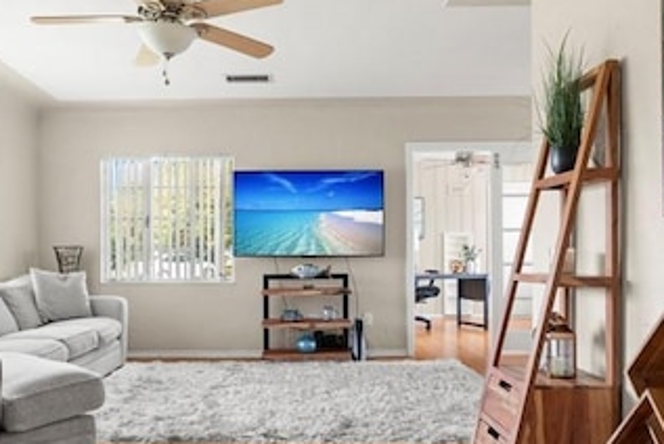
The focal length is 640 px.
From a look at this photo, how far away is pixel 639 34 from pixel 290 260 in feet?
14.2

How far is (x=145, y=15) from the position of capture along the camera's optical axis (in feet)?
10.3

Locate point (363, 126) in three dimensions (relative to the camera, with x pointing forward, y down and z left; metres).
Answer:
(6.43, -0.93, -0.29)

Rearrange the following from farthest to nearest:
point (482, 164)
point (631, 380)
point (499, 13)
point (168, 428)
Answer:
point (482, 164) → point (499, 13) → point (168, 428) → point (631, 380)

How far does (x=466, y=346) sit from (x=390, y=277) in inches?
49.1

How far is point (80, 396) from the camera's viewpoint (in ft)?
9.07

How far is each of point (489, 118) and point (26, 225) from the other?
15.2ft

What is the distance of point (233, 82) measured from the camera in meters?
5.52

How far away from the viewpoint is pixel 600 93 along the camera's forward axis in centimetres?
252

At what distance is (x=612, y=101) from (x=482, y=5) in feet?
5.07

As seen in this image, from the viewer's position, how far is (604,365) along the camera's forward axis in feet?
8.58

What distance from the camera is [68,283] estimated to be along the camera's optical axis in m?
5.33

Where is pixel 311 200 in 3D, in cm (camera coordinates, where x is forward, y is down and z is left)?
(624, -20, 22)

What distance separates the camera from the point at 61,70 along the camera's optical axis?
5.03m

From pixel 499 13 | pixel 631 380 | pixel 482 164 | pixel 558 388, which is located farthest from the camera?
pixel 482 164

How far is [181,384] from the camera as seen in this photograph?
462 cm

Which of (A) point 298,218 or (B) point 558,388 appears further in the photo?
(A) point 298,218

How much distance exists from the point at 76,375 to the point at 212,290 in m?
3.50

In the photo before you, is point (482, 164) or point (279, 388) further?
point (482, 164)

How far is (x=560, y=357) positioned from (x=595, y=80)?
1.11m

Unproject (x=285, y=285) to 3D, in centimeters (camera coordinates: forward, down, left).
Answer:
(625, 64, 47)

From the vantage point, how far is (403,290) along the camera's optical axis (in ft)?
20.9

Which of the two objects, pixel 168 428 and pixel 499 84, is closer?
pixel 168 428
